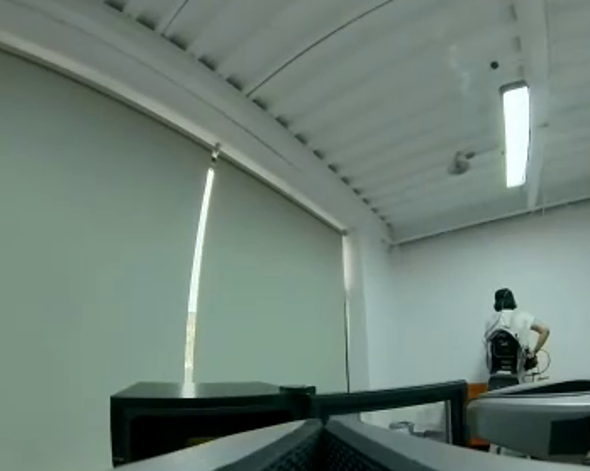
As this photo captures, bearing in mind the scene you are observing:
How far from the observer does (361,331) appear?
2451 mm

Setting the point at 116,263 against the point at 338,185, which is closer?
the point at 116,263

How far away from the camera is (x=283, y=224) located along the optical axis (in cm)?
226.3

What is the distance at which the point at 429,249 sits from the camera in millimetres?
3242

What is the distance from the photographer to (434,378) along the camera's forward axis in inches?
98.47

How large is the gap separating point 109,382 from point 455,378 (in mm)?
3300

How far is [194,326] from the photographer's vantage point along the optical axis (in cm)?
134.8

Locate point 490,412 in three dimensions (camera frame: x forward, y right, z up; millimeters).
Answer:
(97, 111, -94)

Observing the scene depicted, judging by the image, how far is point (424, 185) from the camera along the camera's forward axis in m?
2.706

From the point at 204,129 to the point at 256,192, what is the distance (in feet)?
2.027

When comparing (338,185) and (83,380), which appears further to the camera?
(338,185)

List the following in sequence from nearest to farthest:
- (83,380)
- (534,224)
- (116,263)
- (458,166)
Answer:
(83,380) → (116,263) → (458,166) → (534,224)

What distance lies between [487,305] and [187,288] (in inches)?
124.20

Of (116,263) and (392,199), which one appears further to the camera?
(392,199)

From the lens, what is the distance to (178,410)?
0.357 m

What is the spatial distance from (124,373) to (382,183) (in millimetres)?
2768

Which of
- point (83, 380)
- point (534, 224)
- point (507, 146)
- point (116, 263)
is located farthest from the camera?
point (534, 224)

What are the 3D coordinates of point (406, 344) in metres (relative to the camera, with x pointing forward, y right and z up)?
(2.901, 1.444, -1.374)

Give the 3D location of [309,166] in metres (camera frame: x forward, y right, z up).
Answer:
(2.353, 0.125, 0.623)

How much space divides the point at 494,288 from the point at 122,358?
11.713 feet

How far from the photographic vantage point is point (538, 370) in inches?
57.02

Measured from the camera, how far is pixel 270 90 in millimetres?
1860

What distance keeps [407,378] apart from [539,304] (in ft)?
6.119
